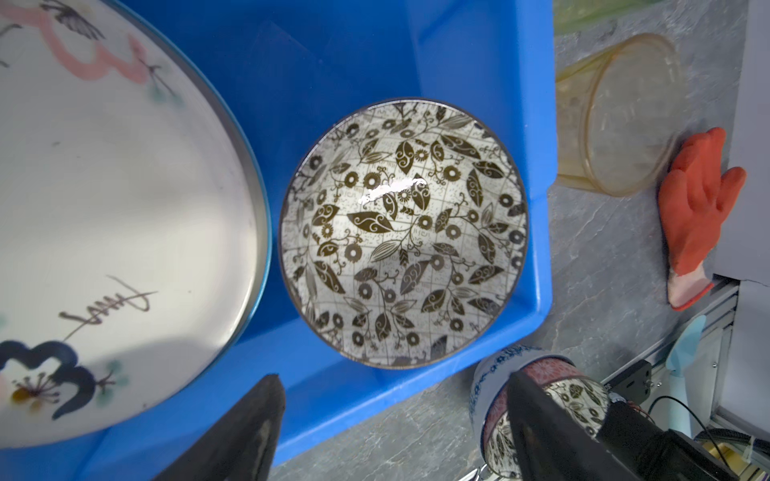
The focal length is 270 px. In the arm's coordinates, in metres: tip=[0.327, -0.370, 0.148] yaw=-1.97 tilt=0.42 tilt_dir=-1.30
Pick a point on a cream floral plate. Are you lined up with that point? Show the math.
Cream floral plate: at (404, 211)
Spot straight below the gripper: (356, 324)
Gap right in the picture ≈ 0.039 m
Gap up in the picture ≈ 0.048 m
Picture right, in the arm's axes = (cos(yaw), sin(yaw)) = (cos(-1.97), sin(-1.97)) = (-0.389, -0.921)
Picture up, in the arm's axes = (-sin(yaw), cos(yaw)) = (0.921, -0.389)
Move = gap right × picture right + gap up × picture up = 0.039 × (-0.389, -0.921) + 0.048 × (0.921, -0.389) = (0.029, -0.055) m
Target = tip + move = (0.327, -0.370) + (0.029, -0.055) = (0.356, -0.425) m
Distance to move = √(0.029² + (-0.055)²) = 0.062 m
Lined up (within 0.02 m)? 0.062 ≥ 0.02, so no
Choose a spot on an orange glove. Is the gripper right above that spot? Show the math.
Orange glove: at (696, 197)
Spot straight below the gripper: (356, 324)
Gap right in the picture ≈ 0.418 m
Gap up in the picture ≈ 0.045 m
Picture right, in the arm's axes = (cos(yaw), sin(yaw)) = (cos(-1.97), sin(-1.97)) = (-0.389, -0.921)
Picture up, in the arm's axes = (-sin(yaw), cos(yaw)) = (0.921, -0.389)
Move = gap right × picture right + gap up × picture up = 0.418 × (-0.389, -0.921) + 0.045 × (0.921, -0.389) = (-0.121, -0.402) m
Target = tip + move = (0.327, -0.370) + (-0.121, -0.402) = (0.206, -0.772) m
Distance to move = √((-0.121)² + (-0.402)²) = 0.420 m
Lined up (within 0.02 m)? 0.420 ≥ 0.02, so no
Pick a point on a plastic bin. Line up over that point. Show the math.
Plastic bin: at (298, 61)
Spot straight below the gripper: (356, 324)
Gap right in the picture ≈ -0.018 m
Gap up in the picture ≈ 0.135 m
Picture right, in the arm's axes = (cos(yaw), sin(yaw)) = (cos(-1.97), sin(-1.97)) = (-0.389, -0.921)
Picture up, in the arm's axes = (-sin(yaw), cos(yaw)) = (0.921, -0.389)
Move = gap right × picture right + gap up × picture up = -0.018 × (-0.389, -0.921) + 0.135 × (0.921, -0.389) = (0.131, -0.036) m
Target = tip + move = (0.327, -0.370) + (0.131, -0.036) = (0.458, -0.406) m
Distance to move = √(0.131² + (-0.036)²) = 0.136 m
Lined up already (within 0.02 m)? 0.136 ≥ 0.02, so no
